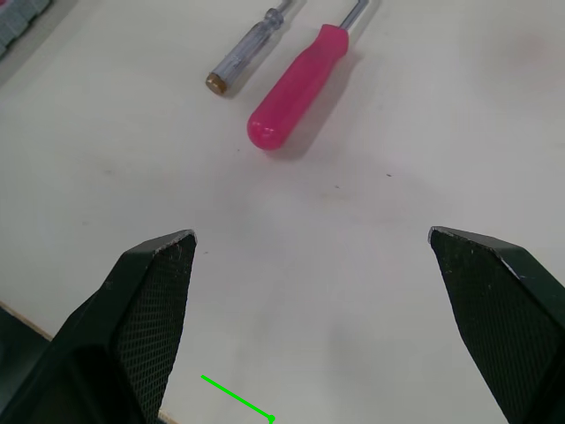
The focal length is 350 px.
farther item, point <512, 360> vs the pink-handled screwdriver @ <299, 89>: The pink-handled screwdriver @ <299, 89>
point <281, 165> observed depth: 189 mm
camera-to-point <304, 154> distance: 190 mm
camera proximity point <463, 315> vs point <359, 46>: Point <463, 315>
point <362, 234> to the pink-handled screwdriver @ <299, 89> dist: 87 mm
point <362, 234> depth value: 166 mm
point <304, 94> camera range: 190 mm
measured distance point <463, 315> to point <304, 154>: 124 mm
